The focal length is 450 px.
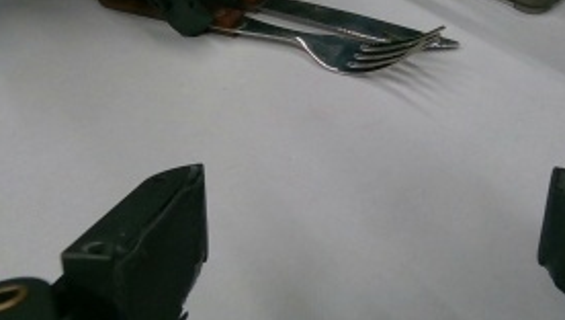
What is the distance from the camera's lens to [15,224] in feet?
0.595

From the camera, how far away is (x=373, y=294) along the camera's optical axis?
134mm

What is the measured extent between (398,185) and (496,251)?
40 millimetres

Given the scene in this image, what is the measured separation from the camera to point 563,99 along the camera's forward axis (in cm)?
16.6

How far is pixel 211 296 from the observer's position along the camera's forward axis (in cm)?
14.5

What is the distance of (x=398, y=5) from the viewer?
0.225 m

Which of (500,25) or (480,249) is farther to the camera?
(500,25)

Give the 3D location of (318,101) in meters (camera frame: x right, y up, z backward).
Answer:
(0.016, 0.025, -0.191)

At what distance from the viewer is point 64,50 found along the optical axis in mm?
254

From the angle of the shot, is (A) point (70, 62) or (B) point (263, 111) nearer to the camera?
(B) point (263, 111)

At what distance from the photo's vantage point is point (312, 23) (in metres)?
0.223

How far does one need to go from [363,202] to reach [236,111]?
0.240 feet

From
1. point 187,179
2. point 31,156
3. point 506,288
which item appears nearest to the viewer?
point 187,179

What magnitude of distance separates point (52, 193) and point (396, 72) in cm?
15.2

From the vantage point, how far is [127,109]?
211 mm

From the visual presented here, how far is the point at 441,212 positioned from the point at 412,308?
0.116 ft

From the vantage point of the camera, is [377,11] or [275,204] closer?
[275,204]

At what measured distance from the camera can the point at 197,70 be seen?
0.723 ft

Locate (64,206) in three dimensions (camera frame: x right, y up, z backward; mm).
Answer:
(-84, -18, -182)

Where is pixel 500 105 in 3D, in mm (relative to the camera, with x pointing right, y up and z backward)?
(88, 22, -170)

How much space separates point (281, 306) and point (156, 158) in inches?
3.35

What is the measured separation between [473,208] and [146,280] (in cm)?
11.3

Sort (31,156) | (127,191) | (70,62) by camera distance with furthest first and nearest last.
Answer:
(70,62) > (31,156) > (127,191)
